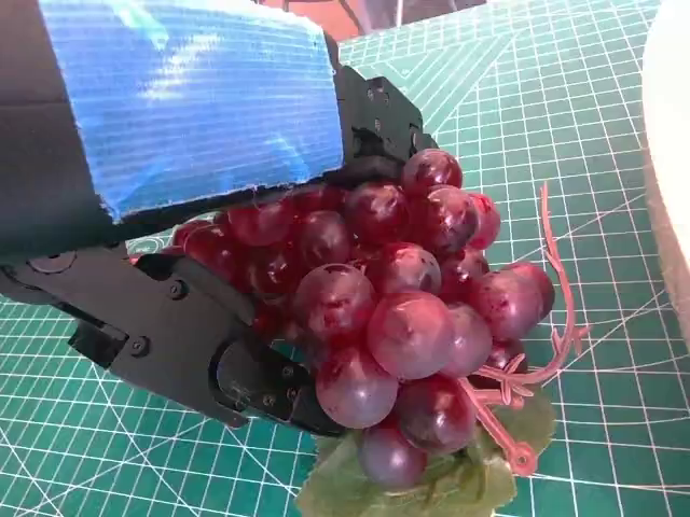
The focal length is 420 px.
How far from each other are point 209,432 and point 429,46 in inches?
9.85

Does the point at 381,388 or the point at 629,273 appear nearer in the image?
the point at 381,388

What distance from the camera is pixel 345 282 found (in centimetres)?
8.6

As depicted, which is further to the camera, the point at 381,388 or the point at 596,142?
the point at 596,142

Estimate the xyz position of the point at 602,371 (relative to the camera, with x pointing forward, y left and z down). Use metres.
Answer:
(0.118, -0.073, 0.031)

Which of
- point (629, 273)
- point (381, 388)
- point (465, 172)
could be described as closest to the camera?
point (381, 388)

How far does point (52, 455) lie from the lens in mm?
160

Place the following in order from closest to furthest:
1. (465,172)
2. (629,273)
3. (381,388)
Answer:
(381,388)
(629,273)
(465,172)

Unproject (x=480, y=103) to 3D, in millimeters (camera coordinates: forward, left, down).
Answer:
(213, -69, -80)

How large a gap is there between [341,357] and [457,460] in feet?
0.14

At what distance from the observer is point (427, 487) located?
0.322ft

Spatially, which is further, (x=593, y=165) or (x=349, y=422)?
(x=593, y=165)

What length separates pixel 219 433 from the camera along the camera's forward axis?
0.473 feet

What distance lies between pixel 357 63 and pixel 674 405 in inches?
9.95

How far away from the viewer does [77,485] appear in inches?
5.84

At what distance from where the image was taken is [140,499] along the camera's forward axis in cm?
13.8

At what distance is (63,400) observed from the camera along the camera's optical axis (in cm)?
17.6

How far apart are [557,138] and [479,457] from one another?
14.3cm

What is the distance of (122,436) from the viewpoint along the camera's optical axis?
155mm

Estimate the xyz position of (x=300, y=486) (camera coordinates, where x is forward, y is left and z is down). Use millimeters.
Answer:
(125, 13, 67)

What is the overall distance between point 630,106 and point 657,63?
10.0 cm

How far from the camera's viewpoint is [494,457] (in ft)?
0.32

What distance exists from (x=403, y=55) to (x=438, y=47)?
0.02 m
